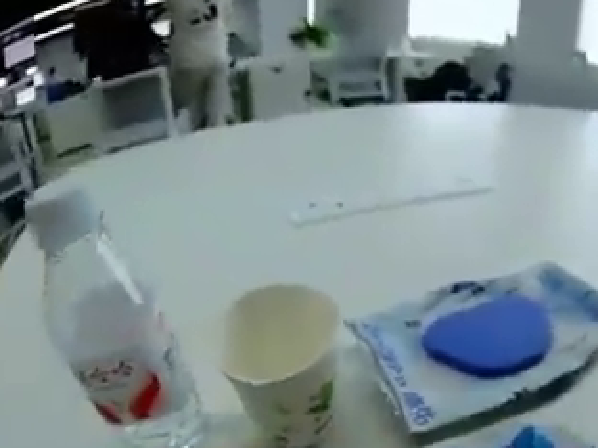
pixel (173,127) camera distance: 215.3 centimetres
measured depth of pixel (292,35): 353.1 centimetres
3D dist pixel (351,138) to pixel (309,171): 18.9 centimetres
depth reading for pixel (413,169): 61.3 centimetres
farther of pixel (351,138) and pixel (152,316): pixel (351,138)
